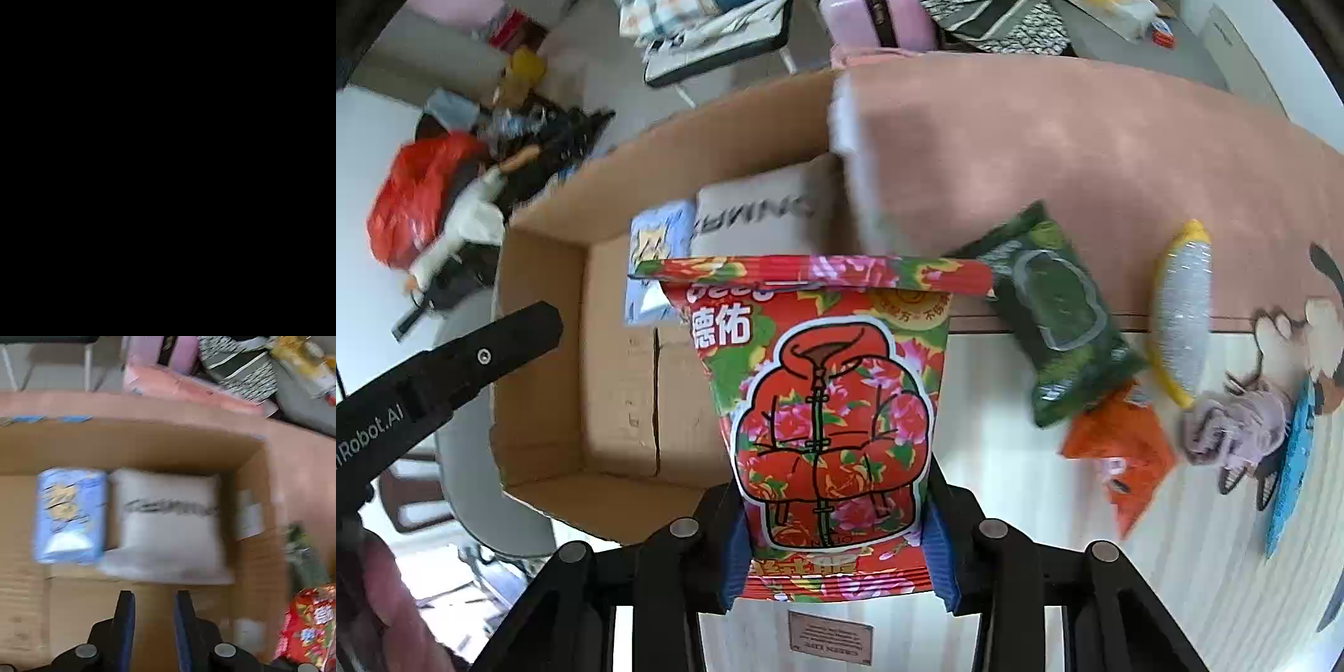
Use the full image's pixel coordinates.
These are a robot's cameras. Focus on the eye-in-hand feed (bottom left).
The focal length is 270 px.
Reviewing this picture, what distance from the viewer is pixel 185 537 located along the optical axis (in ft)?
0.81

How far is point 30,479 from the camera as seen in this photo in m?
0.28

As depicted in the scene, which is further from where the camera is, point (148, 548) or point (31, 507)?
point (31, 507)

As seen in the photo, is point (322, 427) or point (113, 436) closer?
point (113, 436)

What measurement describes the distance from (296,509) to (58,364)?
129.7 centimetres

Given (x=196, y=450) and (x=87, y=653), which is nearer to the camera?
(x=87, y=653)

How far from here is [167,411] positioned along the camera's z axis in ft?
1.15

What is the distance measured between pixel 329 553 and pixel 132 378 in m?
0.72

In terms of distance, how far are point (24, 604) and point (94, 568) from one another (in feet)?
0.29

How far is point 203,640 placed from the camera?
8.5 centimetres

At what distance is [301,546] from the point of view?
0.32 metres

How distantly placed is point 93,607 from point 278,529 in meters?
0.20

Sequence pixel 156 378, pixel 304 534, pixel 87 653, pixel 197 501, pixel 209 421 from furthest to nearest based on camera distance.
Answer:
pixel 156 378 → pixel 209 421 → pixel 304 534 → pixel 197 501 → pixel 87 653

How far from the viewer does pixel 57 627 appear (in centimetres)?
25.3

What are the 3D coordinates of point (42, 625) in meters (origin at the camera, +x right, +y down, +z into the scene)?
(-0.134, 0.129, 0.249)

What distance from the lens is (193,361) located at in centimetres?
83.3

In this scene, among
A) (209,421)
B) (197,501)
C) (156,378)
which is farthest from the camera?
(156,378)

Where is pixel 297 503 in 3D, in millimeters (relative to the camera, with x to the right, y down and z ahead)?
(184, -3, 358)

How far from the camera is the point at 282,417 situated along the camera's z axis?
2.792 ft

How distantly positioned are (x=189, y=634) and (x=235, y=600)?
0.21 metres

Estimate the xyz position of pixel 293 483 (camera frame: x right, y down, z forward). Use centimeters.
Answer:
(18.0, -3.2, 36.5)

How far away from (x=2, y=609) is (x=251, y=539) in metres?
0.28

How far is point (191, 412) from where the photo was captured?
35.7 centimetres
